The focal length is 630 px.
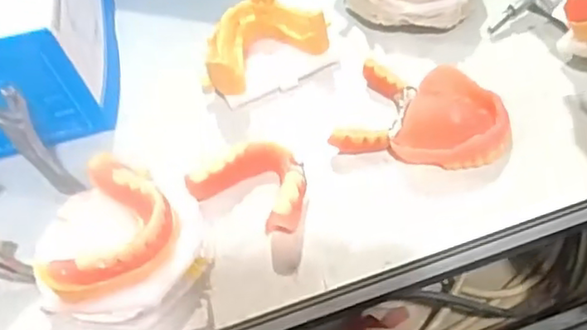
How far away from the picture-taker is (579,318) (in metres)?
0.370

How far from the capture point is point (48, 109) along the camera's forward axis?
0.362 metres

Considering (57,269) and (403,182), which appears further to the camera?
(403,182)

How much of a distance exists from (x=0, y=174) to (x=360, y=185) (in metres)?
0.203

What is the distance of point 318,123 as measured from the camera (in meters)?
0.364

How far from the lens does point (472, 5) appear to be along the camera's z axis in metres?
0.390

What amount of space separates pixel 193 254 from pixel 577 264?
0.306 m

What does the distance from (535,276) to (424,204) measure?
7.37 inches

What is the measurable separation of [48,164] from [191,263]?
0.093 metres

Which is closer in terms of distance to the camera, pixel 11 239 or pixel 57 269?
pixel 57 269

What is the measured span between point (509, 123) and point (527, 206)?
0.156 feet

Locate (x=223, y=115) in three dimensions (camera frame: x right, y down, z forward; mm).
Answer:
(-38, -29, 380)

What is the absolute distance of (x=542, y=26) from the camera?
376 mm

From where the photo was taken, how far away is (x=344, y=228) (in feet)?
1.061

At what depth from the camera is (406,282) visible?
31.9 cm

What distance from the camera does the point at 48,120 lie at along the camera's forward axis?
0.367 m

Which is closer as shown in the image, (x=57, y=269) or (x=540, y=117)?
(x=57, y=269)

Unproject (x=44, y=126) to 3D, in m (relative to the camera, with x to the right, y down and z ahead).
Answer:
(-0.131, -0.021, 0.368)

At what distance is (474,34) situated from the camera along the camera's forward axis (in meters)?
0.380

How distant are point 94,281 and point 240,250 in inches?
2.72

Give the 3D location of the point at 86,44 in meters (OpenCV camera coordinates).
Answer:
(-0.109, -0.066, 0.367)
